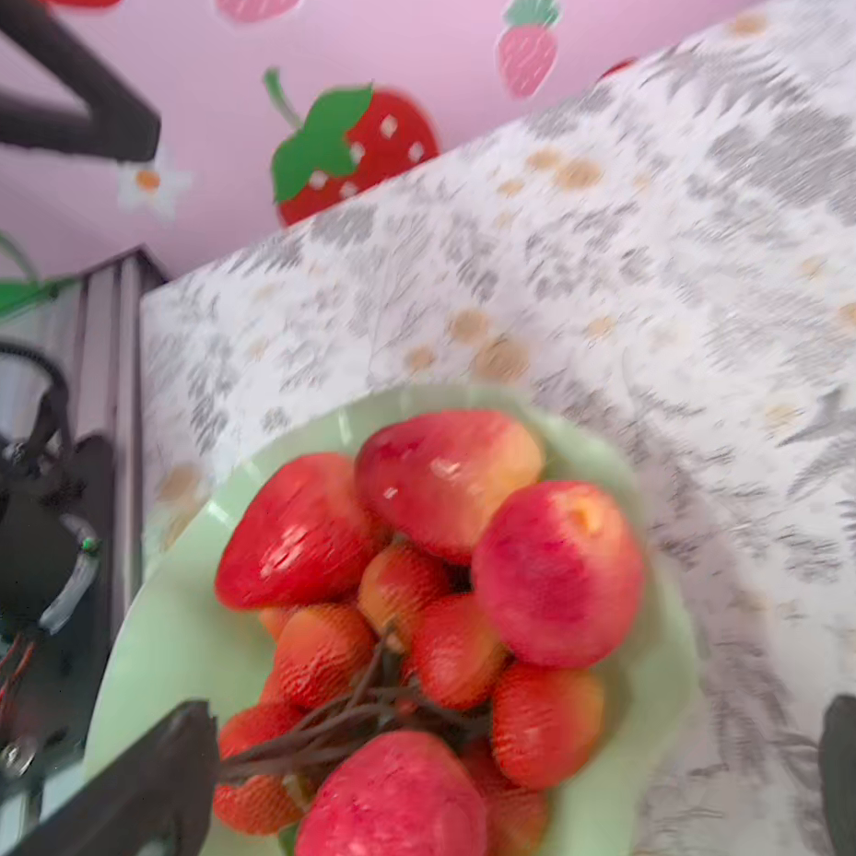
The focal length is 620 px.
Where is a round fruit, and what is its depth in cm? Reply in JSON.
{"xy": [545, 700], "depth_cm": 20.1}
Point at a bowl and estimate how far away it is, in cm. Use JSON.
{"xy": [189, 650], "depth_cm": 26.2}
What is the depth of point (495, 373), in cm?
38.3
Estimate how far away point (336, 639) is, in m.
0.224
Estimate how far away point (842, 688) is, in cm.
24.2
